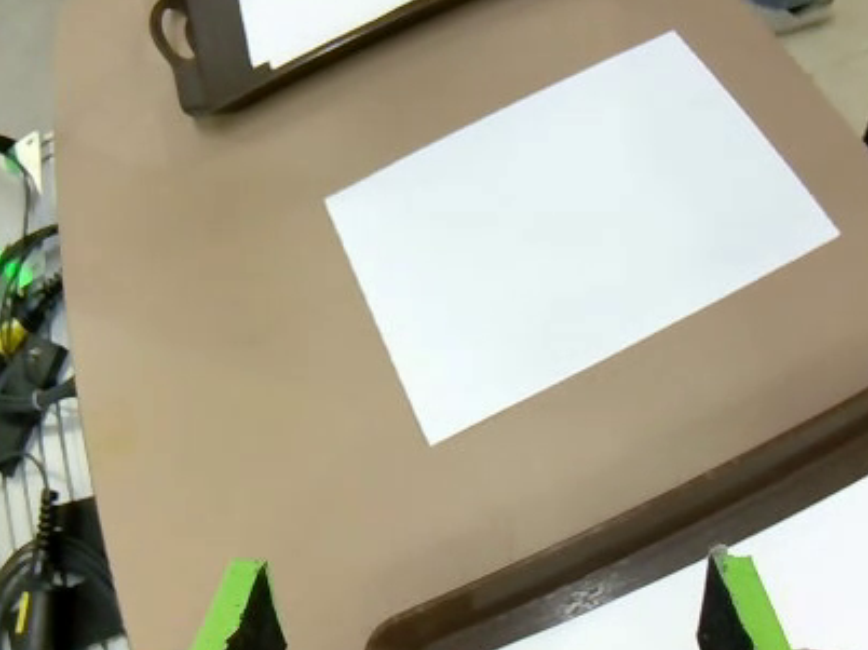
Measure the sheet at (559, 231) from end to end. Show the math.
Actual span ≈ 29.5 cm
Opposite edges: (376, 323), (759, 132)
Span in the image = √((759 - 376)² + (323 - 132)²) = 428 px
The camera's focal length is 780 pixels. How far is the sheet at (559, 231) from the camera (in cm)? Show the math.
Distance = focal length · actual span / span in the image = 780 · 29.5 / 428 = 53.8 cm
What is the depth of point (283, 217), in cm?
56.0
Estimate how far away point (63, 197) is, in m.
0.626
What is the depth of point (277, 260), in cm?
54.7
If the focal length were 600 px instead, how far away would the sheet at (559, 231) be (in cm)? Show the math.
Distance = focal length · actual span / span in the image = 600 · 29.5 / 428 = 41.4 cm
